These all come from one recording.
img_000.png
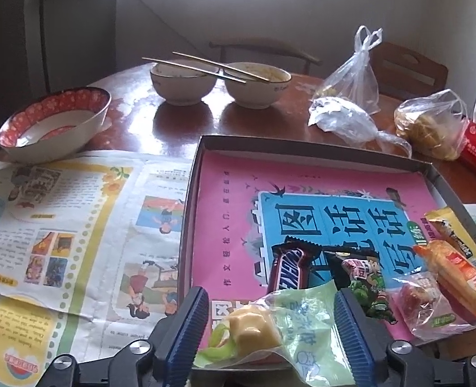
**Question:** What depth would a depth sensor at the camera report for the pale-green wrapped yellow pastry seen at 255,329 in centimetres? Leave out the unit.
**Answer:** 13.2

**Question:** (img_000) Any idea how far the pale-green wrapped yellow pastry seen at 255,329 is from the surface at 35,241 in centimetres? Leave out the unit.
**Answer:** 21.3

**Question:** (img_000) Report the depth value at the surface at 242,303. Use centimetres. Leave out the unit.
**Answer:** 18.2

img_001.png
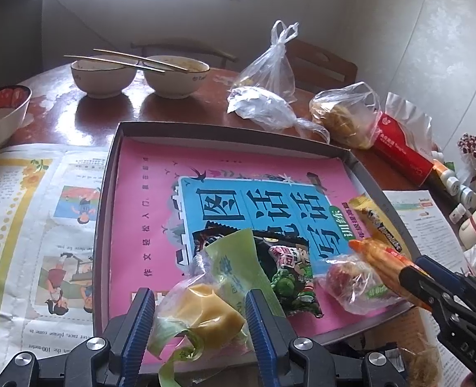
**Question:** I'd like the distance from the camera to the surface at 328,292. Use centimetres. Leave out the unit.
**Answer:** 18.2

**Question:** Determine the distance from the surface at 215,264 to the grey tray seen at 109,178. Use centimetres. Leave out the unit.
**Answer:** 11.5

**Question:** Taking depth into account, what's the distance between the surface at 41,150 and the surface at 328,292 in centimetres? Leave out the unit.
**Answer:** 32.7

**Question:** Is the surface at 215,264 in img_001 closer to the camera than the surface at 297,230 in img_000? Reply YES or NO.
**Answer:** YES

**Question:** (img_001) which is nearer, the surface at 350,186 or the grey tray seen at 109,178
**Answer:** grey tray seen at 109,178

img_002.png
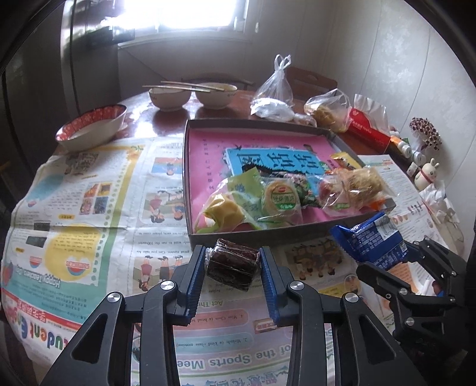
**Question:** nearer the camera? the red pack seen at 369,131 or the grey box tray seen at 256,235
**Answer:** grey box tray

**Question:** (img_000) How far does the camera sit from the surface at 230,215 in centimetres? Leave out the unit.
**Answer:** 24.2

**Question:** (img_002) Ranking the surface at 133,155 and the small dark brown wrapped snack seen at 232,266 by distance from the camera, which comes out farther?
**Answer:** surface at 133,155

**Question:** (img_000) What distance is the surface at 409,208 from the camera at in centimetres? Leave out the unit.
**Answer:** 27.7

